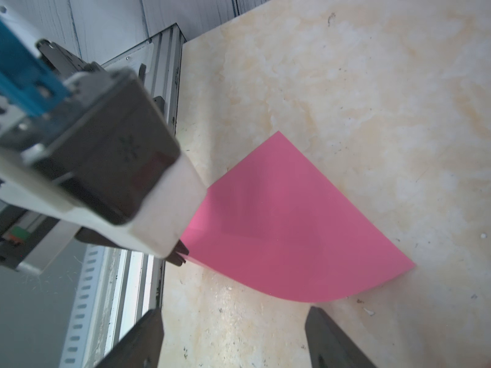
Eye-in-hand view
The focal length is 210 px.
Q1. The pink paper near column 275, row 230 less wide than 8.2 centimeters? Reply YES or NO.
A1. NO

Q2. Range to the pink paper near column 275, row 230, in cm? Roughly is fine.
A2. 22 centimeters

